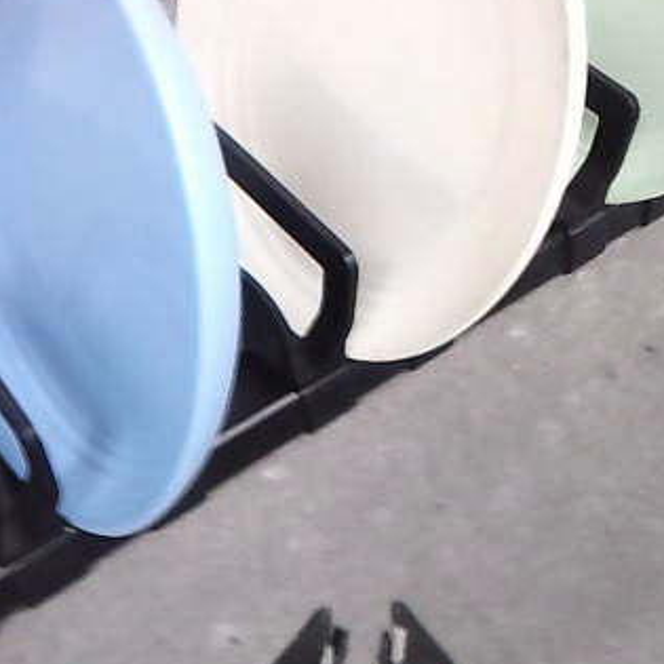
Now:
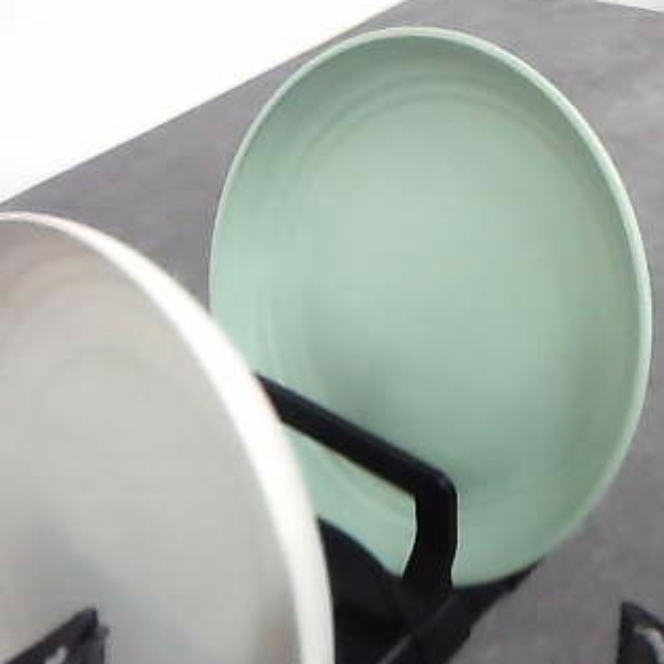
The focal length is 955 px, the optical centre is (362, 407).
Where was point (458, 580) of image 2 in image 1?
[613, 197]
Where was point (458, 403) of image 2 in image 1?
[646, 54]
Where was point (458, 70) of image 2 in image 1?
out of view
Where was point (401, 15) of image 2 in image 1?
out of view
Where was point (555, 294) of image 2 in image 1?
out of view
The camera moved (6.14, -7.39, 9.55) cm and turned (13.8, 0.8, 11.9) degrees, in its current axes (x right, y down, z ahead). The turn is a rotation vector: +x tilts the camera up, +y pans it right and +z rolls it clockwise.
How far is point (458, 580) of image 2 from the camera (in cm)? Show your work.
Match in image 1: (613, 197)
Lens distortion: small
With the camera's turn undone = (613, 197) rotated by (-13.8, -0.8, -11.9) degrees = (568, 385)
Parallax in y = 385 − 580 = -195 px
Pixels from centre = 385 − 407 = -22 px
Depth = (focal length × move down − pixels from centre × move ahead) / parallax = (955 × (-7.39) − (-22) × 9.55) / (-195) = (-7057.45 − (-210.1)) / (-195) = -6847.35 / (-195) = 35.1 cm
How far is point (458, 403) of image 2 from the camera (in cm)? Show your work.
Match in image 1: (646, 54)
Lens distortion: small
With the camera's turn undone = (646, 54) rotated by (-13.8, -0.8, -11.9) degrees = (564, 252)
Parallax in y = 252 − 403 = -151 px
Pixels from centre = 252 − 407 = -155 px
Depth = (focal length × move down − pixels from centre × move ahead) / parallax = (955 × (-7.39) − (-155) × 9.55) / (-151) = (-7057.45 − (-1480.25)) / (-151) = -5577.2 / (-151) = 36.9 cm
